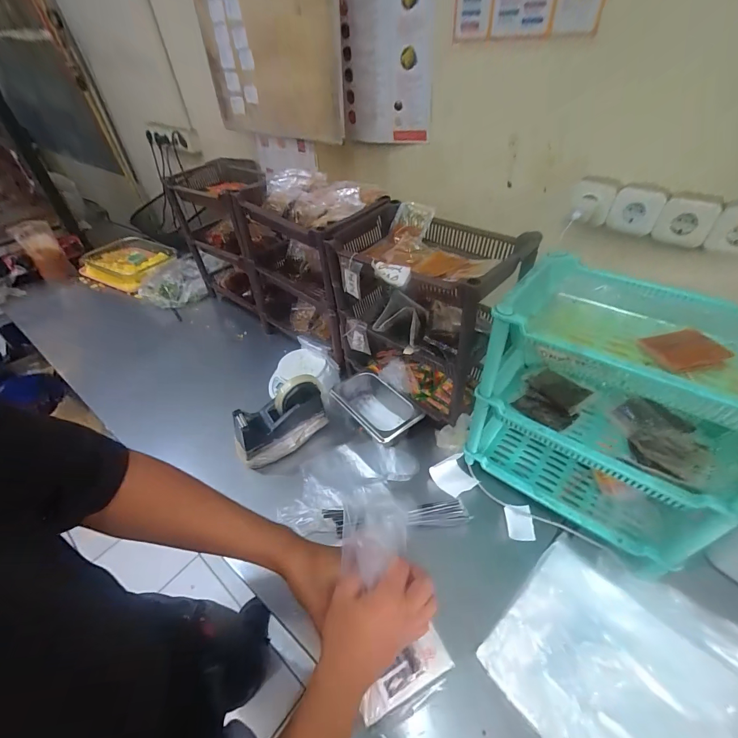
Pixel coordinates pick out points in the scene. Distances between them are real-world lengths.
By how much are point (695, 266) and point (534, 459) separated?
1.487 ft

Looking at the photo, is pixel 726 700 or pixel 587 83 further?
pixel 587 83

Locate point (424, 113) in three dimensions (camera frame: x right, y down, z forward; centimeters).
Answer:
(13.9, -63.8, 88.3)

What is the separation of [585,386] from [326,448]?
45.5cm

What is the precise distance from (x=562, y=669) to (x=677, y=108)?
79.2 cm

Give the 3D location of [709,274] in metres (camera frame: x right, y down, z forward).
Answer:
(0.603, -0.167, 0.628)

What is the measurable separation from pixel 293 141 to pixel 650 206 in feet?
3.48

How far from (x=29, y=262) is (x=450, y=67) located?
1446 millimetres

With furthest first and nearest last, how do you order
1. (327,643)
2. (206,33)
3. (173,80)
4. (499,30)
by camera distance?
(173,80) > (206,33) > (499,30) > (327,643)

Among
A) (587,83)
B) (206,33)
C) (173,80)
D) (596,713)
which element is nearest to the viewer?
(596,713)

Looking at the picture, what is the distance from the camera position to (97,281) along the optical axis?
3.864ft

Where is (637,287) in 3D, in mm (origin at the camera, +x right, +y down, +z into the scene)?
(342, -104, 452)

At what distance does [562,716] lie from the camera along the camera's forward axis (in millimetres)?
380

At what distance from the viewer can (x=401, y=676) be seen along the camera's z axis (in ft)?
1.22

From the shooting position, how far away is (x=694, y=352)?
38.5cm

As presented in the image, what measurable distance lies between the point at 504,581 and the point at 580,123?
765mm

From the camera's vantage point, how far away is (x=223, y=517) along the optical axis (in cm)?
40.1

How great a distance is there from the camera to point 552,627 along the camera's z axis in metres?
0.44

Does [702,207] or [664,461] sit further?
[702,207]

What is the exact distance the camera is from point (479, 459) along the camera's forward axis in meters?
0.57

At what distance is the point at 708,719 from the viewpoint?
0.37m

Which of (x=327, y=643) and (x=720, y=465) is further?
(x=720, y=465)

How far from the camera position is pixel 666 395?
34.9cm
